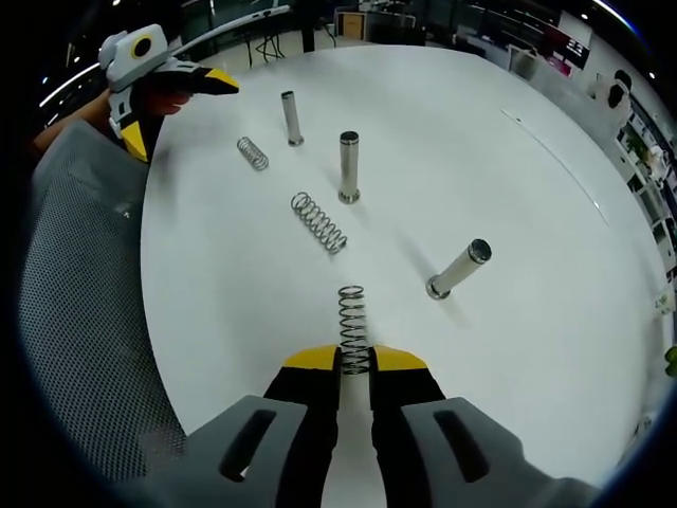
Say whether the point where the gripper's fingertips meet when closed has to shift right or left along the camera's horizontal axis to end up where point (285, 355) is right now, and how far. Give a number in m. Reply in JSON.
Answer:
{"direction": "left", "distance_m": 0.041}

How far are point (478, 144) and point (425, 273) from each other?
193mm

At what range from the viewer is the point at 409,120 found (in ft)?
0.758

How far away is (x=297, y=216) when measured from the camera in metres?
0.165

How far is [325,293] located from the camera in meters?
0.137

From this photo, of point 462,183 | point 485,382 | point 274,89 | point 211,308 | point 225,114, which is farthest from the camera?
point 274,89

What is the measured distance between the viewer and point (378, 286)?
13.9cm

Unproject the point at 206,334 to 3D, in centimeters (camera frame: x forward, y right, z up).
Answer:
(12.4, -9.6, -5.7)

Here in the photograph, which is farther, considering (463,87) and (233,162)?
(463,87)

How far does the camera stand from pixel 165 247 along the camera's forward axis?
15.6 centimetres

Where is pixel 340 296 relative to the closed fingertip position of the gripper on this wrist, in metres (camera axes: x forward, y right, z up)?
(0.011, -0.008, 0.034)

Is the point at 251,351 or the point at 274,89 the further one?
the point at 274,89

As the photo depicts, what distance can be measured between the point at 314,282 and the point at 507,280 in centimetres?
14.1

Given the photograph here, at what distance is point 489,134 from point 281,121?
272mm

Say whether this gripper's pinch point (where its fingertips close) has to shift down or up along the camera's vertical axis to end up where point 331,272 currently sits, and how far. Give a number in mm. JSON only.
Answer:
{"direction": "up", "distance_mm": 48}

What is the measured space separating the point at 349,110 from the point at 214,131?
18.7 cm

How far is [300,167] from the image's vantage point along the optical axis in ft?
0.623

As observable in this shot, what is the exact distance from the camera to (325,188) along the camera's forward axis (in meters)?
0.177

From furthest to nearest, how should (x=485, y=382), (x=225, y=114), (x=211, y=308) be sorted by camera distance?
(x=225, y=114), (x=211, y=308), (x=485, y=382)

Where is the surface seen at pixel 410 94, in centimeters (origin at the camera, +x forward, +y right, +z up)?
(27.2, 9.7, 23.8)

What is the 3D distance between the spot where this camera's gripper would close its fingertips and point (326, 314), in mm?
29

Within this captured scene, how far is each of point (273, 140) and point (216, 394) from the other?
0.240m

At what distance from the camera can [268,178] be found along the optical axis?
185mm

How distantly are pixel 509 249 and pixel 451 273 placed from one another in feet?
0.292

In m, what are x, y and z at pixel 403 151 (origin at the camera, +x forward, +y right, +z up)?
(0.199, 0.055, 0.097)

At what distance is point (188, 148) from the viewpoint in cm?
22.6

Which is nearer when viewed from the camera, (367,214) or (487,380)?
(487,380)
